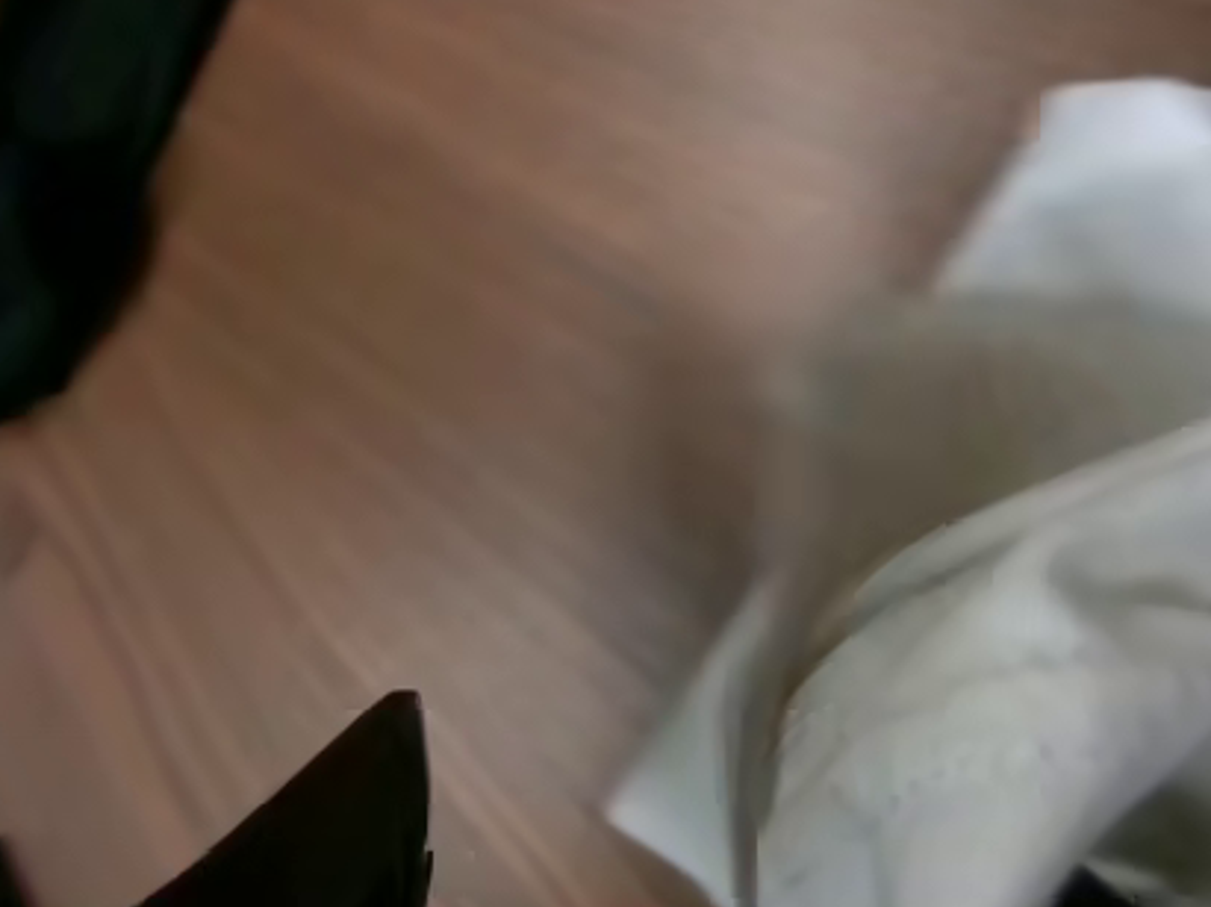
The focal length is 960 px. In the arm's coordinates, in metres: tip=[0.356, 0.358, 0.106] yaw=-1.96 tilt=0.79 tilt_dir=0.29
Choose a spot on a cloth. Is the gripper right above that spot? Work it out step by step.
Cloth: pixel (1197, 431)
Going straight down, the gripper lands at: (965, 643)
Gap right in the image ≈ 0.045 m
Gap up in the image ≈ 0.039 m
Image right, in the arm's axes = (cos(yaw), sin(yaw)) = (cos(-1.96), sin(-1.96)) = (-0.379, -0.925)
Image up, in the arm's axes = (-sin(yaw), cos(yaw)) = (0.925, -0.379)
Move = gap right × image right + gap up × image up = 0.045 × (-0.379, -0.925) + 0.039 × (0.925, -0.379) = (0.019, -0.056) m
Goal = tip + move = (0.356, 0.358) + (0.019, -0.056) = (0.375, 0.302) m
Distance to move = √(0.019² + (-0.056)²) = 0.059 m
Lined up (within 0.02 m)? 0.059 ≥ 0.02, so no
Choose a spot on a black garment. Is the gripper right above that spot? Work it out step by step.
Black garment: pixel (10, 260)
Going straight down, the gripper lands at: (965, 643)
Gap right in the image ≈ -0.345 m
Gap up in the image ≈ 0.124 m
Image right, in the arm's axes = (cos(yaw), sin(yaw)) = (cos(-1.96), sin(-1.96)) = (-0.379, -0.925)
Image up, in the arm's axes = (-sin(yaw), cos(yaw)) = (0.925, -0.379)
Move = gap right × image right + gap up × image up = -0.345 × (-0.379, -0.925) + 0.124 × (0.925, -0.379) = (0.245, 0.272) m
Goal = tip + move = (0.356, 0.358) + (0.245, 0.272) = (0.601, 0.630) m
Distance to move = √(0.245² + 0.272²) = 0.366 m
Lined up (within 0.02 m)? 0.366 ≥ 0.02, so no
